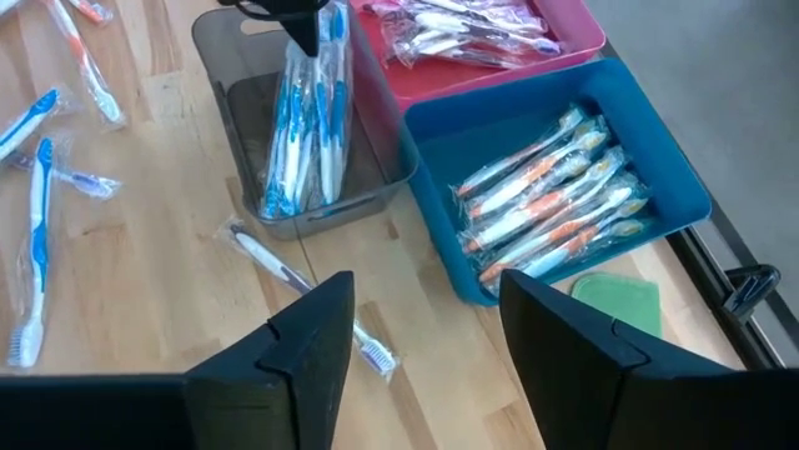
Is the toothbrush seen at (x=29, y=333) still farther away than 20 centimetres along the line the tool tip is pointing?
no

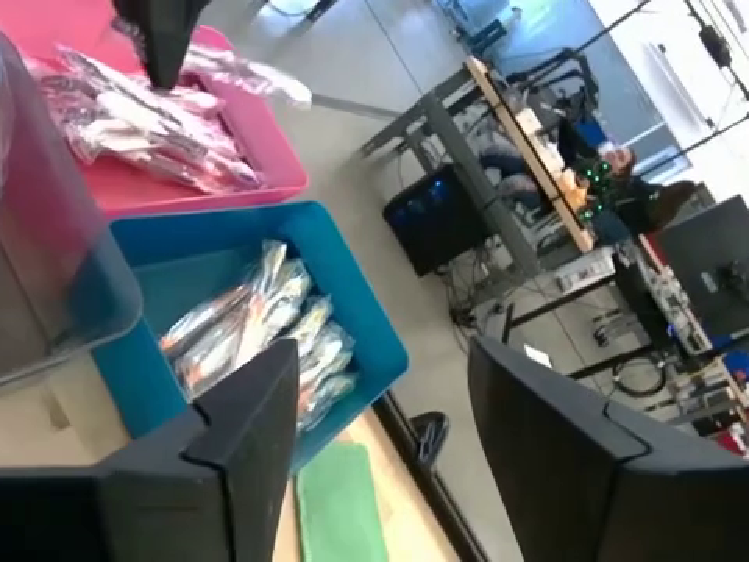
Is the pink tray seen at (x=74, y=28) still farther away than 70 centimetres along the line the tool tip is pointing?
no

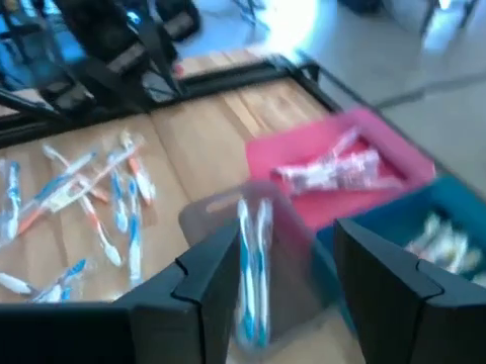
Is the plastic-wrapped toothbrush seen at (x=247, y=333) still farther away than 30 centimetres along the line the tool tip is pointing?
no

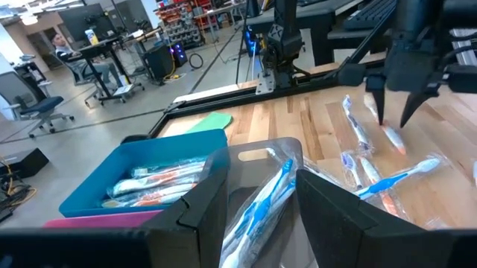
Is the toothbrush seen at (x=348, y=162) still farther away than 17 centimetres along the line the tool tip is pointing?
yes

